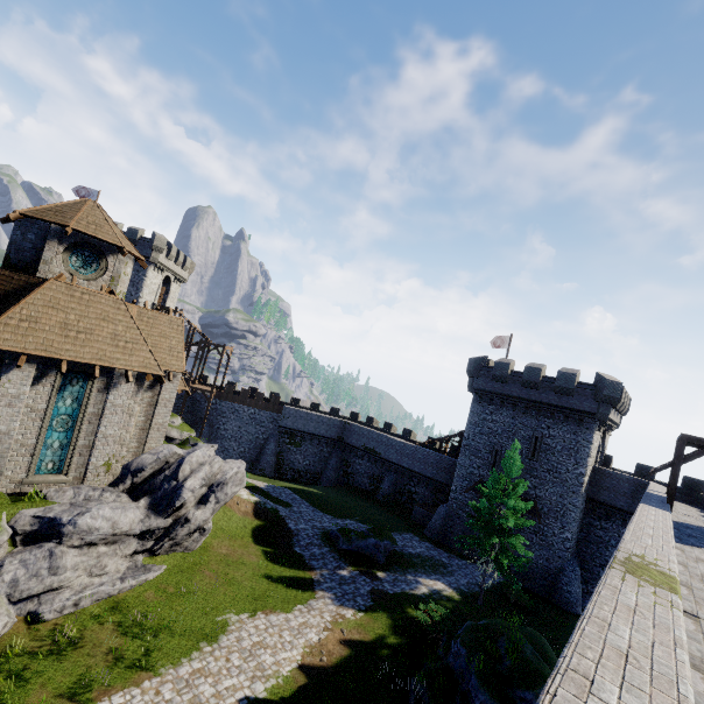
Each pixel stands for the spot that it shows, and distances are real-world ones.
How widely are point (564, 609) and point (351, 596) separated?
1675 centimetres

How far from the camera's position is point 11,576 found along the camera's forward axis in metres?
12.9

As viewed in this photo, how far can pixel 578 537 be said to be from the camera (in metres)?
30.0

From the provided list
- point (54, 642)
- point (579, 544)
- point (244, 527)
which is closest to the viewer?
point (54, 642)

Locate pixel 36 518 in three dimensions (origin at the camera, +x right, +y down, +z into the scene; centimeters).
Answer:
(-1249, 661, 1452)

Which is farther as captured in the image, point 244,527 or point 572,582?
point 572,582

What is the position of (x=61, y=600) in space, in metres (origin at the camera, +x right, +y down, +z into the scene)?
(-11.03, 9.47, 13.87)

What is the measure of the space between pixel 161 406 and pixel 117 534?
7834 millimetres

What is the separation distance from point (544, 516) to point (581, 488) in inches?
139

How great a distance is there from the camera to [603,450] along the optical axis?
3310 centimetres

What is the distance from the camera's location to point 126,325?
18.3 meters

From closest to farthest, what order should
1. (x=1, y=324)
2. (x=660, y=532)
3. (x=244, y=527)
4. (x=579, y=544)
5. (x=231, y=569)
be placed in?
(x=660, y=532)
(x=1, y=324)
(x=231, y=569)
(x=244, y=527)
(x=579, y=544)

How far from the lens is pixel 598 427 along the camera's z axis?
29.0m

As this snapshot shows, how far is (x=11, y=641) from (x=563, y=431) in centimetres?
3348

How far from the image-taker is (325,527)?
95.1 feet

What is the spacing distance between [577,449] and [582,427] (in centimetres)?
174

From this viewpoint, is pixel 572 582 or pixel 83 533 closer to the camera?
pixel 83 533

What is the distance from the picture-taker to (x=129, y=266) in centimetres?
2132

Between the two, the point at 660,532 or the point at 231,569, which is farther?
the point at 231,569

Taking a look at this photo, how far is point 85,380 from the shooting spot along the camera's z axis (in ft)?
55.2

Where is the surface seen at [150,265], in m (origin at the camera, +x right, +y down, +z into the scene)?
(-23.73, -10.15, 43.85)

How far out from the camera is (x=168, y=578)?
1774 cm

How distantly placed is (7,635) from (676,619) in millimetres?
19020
